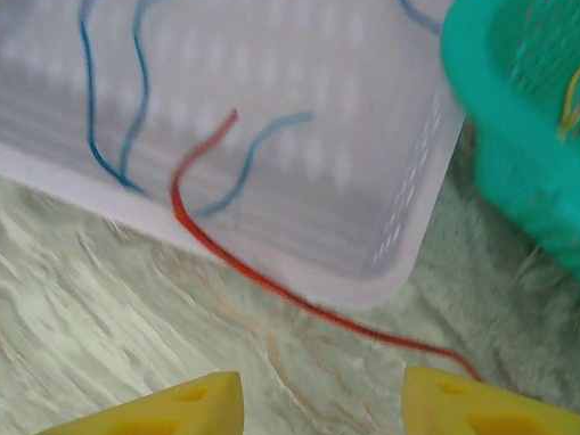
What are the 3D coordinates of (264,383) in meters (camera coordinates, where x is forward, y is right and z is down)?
(0.202, -0.011, 0.075)

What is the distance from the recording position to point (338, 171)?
0.743 feet

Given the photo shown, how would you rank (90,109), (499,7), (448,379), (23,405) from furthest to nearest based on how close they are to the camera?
(90,109) → (23,405) → (499,7) → (448,379)

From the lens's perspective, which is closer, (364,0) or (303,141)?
(303,141)

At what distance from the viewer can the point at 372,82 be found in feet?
0.78

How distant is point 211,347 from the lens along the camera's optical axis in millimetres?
208

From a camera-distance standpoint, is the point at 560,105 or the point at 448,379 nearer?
the point at 448,379

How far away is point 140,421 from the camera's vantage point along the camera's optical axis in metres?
0.07

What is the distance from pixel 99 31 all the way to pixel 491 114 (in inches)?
9.10

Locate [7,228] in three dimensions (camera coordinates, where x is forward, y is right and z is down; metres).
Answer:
(0.233, -0.143, 0.006)

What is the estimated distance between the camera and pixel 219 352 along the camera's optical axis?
0.21 metres

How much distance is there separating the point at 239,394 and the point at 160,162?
168mm

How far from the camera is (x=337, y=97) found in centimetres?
23.8

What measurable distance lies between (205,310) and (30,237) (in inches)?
3.86

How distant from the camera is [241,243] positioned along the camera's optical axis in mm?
135

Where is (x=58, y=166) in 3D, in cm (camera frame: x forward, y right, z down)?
(14.8, -7.5, -1.6)

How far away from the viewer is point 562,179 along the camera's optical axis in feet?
0.37

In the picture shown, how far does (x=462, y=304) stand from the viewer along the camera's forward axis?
205mm

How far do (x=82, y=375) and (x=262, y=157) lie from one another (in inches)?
5.27

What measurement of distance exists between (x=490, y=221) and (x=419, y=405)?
6.31 inches

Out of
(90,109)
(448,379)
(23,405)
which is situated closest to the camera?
(448,379)

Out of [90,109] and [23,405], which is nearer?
[23,405]
